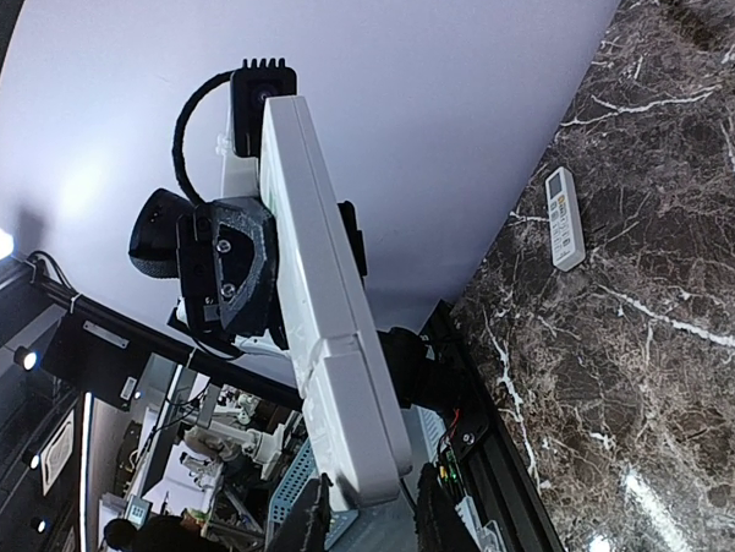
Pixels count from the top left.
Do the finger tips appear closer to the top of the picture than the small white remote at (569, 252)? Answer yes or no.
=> no
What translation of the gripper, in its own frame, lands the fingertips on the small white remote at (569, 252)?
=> right: 211 mm, down: 62 mm, forward: 328 mm
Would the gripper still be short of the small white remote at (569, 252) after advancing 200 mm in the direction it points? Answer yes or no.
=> yes
